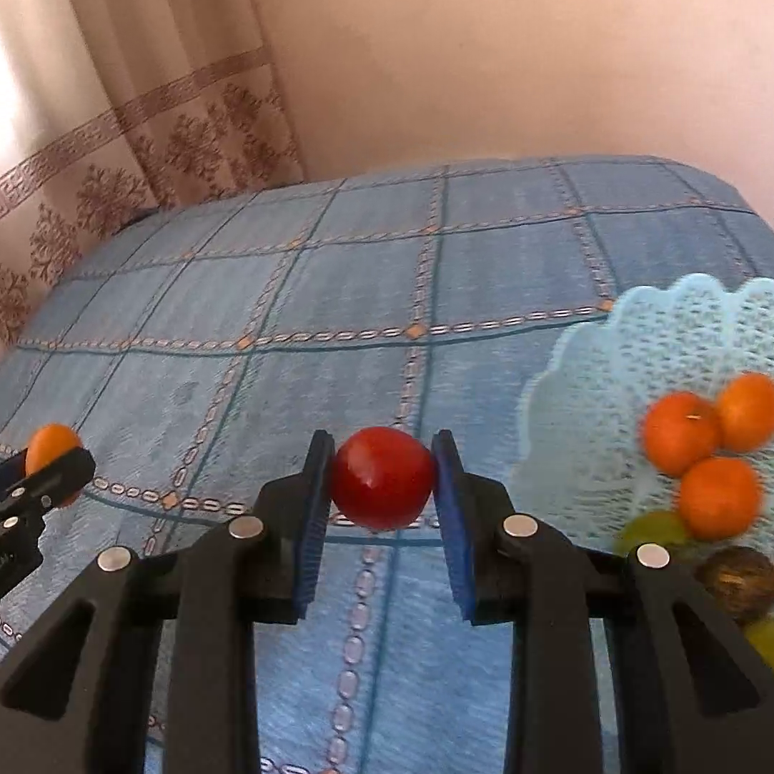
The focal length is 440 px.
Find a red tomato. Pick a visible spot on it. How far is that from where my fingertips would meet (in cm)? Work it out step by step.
Where the fingertips would meet: pixel (383, 456), depth: about 12.9 cm
Red tomato: pixel (382, 478), depth: about 10.6 cm
Forward = object depth - fingertip depth = 10.6 - 12.9 = -2.3 cm
Right of the fingertips: about 0.0 cm
Down from the fingertips: about -0.1 cm
Distance = sqrt(forward^2 + right^2 + down^2) = sqrt((-2.3)^2 + 0.0^2 + (-0.1)^2) = 2.3 cm
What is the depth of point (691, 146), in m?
0.857
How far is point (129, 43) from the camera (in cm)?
54.7
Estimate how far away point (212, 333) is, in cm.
33.0
